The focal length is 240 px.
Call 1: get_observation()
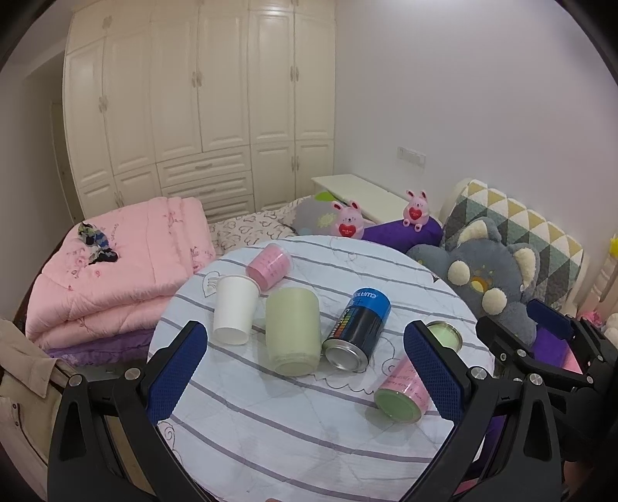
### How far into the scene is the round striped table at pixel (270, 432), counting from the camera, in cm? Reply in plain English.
From the lens, the round striped table at pixel (270, 432) is about 21.3 centimetres away.

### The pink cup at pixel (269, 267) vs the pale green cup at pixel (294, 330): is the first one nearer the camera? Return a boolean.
False

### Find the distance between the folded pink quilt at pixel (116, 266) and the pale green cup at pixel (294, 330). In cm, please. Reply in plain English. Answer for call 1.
A straight line from the folded pink quilt at pixel (116, 266) to the pale green cup at pixel (294, 330) would be 81.5 centimetres long.

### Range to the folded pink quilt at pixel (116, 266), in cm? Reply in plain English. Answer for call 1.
From the lens, the folded pink quilt at pixel (116, 266) is about 69.6 centimetres away.

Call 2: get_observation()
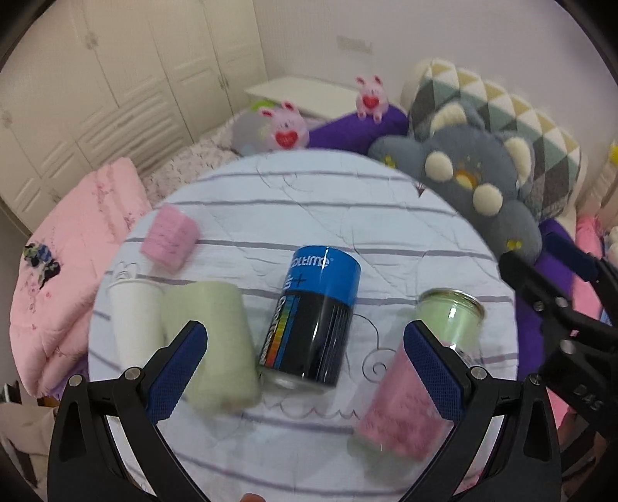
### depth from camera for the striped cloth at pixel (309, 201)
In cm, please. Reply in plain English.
The photo places the striped cloth at pixel (309, 201) at a depth of 30.4 centimetres.

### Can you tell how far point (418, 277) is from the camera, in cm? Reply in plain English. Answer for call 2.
Measured from the camera, point (418, 277) is 23.1 centimetres away.

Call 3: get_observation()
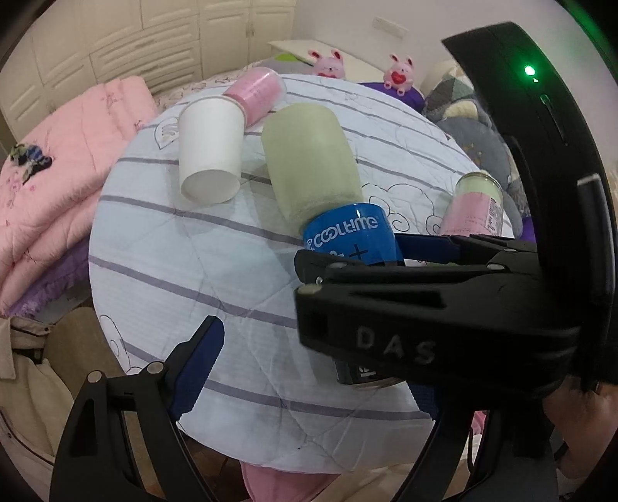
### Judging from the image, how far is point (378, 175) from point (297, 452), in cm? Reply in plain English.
From point (378, 175) to point (297, 452) it is 27.5 centimetres.

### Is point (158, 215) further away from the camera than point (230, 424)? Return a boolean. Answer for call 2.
True

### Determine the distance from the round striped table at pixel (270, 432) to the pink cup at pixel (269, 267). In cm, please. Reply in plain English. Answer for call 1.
The straight-line distance between the round striped table at pixel (270, 432) and the pink cup at pixel (269, 267) is 26.2 centimetres.

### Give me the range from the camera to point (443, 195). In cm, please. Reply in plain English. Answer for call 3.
The distance between the lens and point (443, 195) is 25.5 centimetres.

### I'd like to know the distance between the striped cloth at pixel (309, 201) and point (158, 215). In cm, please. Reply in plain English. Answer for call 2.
A string stretched from the striped cloth at pixel (309, 201) to point (158, 215) would measure 19.3 centimetres.

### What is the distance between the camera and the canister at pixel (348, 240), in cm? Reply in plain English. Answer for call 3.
The camera sees the canister at pixel (348, 240) at a depth of 13.9 centimetres.

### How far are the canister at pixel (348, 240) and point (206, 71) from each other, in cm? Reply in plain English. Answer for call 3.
A straight line from the canister at pixel (348, 240) to point (206, 71) would be 197.1 centimetres long.

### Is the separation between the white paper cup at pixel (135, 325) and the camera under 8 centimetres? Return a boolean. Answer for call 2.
False

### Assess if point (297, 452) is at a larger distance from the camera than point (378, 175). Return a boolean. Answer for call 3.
False

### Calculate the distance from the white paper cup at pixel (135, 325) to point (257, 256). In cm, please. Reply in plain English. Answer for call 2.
The distance separating the white paper cup at pixel (135, 325) and point (257, 256) is roughly 15.4 centimetres.

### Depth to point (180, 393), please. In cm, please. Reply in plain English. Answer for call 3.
Relative to the camera, point (180, 393) sits at a depth of 6.5 centimetres.

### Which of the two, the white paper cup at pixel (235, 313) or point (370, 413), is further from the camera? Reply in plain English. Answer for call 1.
Of the white paper cup at pixel (235, 313) and point (370, 413), the camera is farther from the white paper cup at pixel (235, 313).

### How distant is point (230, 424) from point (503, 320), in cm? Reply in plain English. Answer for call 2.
The distance of point (503, 320) from point (230, 424) is about 29.9 centimetres.

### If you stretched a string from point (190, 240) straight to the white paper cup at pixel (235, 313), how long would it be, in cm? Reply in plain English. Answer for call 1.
The straight-line distance between point (190, 240) and the white paper cup at pixel (235, 313) is 84.4 centimetres.

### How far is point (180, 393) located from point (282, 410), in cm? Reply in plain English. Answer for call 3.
The distance separating point (180, 393) and point (282, 410) is roughly 9.6 centimetres.

